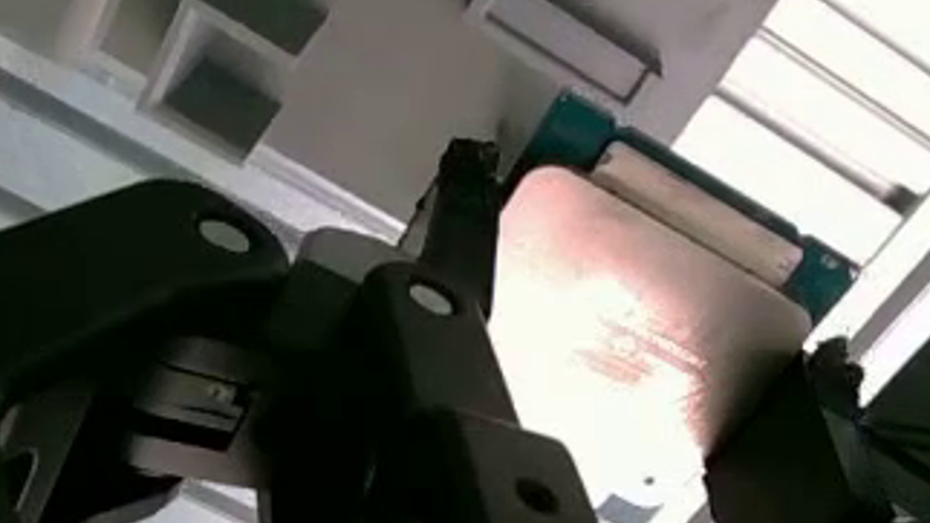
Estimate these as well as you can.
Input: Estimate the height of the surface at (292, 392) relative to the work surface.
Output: Its height is 9.9 inches.
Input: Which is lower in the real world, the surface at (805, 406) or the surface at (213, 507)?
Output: The surface at (213, 507) is lower.
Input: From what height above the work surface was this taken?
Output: It's 13.3 inches up.
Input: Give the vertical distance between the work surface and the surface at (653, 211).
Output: It's 8.4 inches up.
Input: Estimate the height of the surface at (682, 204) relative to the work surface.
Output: It's 8.4 inches up.
